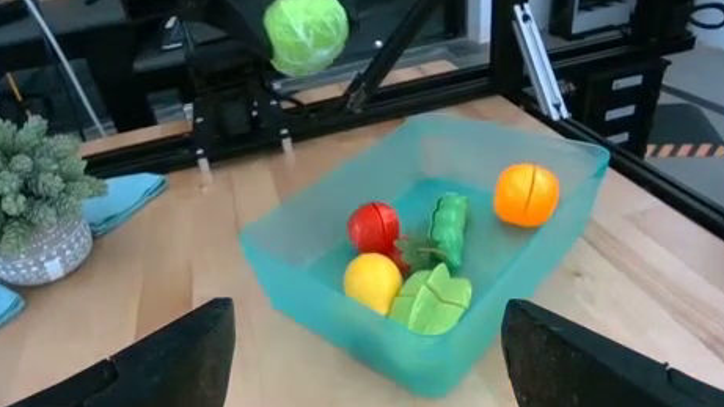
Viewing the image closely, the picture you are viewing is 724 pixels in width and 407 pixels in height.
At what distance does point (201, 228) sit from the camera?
512 mm

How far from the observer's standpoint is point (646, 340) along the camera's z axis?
0.340m

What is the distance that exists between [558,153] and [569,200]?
0.082 meters

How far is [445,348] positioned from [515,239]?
0.605 ft

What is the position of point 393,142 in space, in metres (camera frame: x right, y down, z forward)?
(0.029, -0.059, 0.501)

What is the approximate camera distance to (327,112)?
26.28 inches

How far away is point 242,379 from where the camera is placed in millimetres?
343

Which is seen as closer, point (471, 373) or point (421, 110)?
point (471, 373)

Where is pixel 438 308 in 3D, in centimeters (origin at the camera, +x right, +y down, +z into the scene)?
(5.0, 6.9, 33.5)

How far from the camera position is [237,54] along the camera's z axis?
0.586 metres

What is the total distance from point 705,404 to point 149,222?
53.8 centimetres

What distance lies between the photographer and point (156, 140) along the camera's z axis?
67.1cm

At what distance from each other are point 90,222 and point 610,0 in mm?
3596

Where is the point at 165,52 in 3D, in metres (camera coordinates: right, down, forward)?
(-0.335, -0.256, 0.857)

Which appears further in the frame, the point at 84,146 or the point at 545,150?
the point at 84,146

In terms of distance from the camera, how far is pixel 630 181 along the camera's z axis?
500mm

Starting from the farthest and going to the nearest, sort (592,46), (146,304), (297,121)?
(592,46)
(297,121)
(146,304)

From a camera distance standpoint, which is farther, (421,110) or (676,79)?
(676,79)

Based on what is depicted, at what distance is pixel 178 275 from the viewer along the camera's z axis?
0.449 meters

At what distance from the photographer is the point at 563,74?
72.4 centimetres

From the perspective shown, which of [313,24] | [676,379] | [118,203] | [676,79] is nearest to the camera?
[676,379]

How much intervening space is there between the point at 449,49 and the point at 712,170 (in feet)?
5.894

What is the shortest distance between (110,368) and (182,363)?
0.010 m
